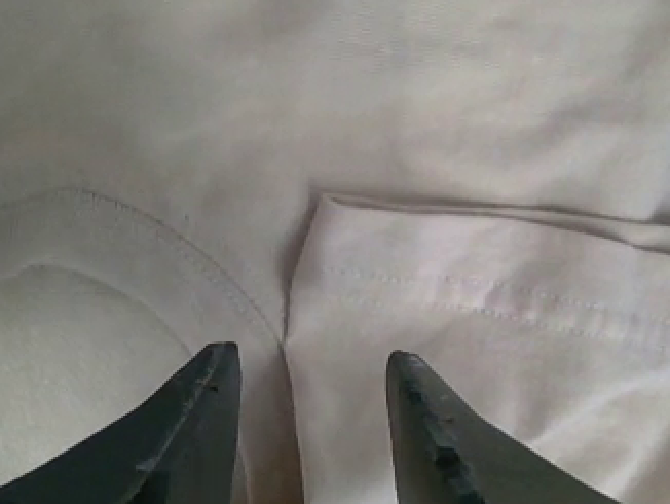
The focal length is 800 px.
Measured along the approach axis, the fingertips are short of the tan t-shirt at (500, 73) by 0.06 m.
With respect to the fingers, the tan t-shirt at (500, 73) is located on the right.
